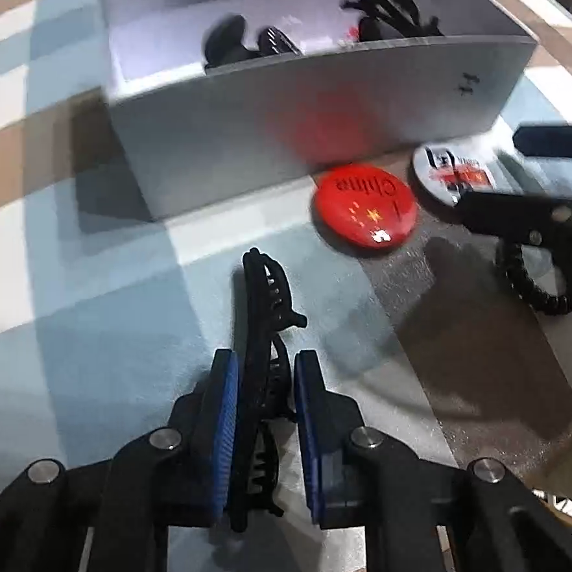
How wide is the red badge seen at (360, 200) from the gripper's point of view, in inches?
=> approximately 1.6 inches
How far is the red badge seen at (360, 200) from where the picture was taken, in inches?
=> approximately 6.0 inches
